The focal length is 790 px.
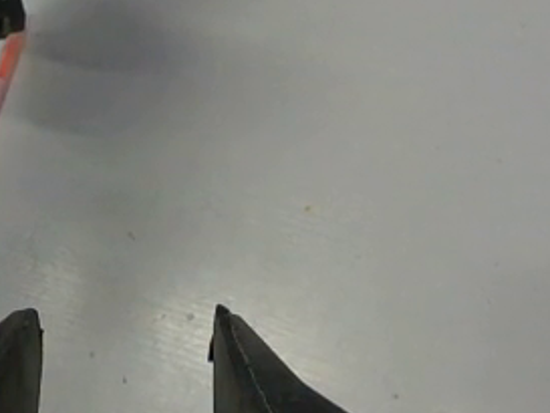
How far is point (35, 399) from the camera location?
0.467 feet

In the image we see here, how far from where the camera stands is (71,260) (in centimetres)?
48.0

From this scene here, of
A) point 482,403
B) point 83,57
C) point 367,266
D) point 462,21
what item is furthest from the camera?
point 83,57

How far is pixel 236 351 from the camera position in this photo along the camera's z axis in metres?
0.120

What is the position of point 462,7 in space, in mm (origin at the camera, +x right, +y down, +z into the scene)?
(108, -117, 490)

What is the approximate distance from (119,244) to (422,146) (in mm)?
186

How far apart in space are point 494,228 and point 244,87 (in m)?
0.169

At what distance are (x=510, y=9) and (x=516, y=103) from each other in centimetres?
6.0

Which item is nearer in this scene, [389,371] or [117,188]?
[389,371]

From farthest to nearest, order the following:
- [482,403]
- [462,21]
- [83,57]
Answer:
[83,57] → [462,21] → [482,403]

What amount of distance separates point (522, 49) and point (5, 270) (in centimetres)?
33.5

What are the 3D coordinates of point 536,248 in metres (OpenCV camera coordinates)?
(0.134, 0.022, 0.435)

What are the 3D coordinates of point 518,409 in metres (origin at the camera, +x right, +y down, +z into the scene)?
(0.118, 0.101, 0.409)

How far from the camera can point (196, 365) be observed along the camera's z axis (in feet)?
1.456

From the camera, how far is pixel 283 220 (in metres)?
0.464

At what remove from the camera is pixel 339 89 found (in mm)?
486

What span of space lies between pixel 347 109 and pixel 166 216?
125mm

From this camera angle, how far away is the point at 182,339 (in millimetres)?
450

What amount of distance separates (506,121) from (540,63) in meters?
0.039

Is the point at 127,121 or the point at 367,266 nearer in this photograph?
the point at 367,266

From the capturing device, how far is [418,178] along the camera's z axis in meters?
0.459

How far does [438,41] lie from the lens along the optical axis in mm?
486

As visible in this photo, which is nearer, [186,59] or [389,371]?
[389,371]
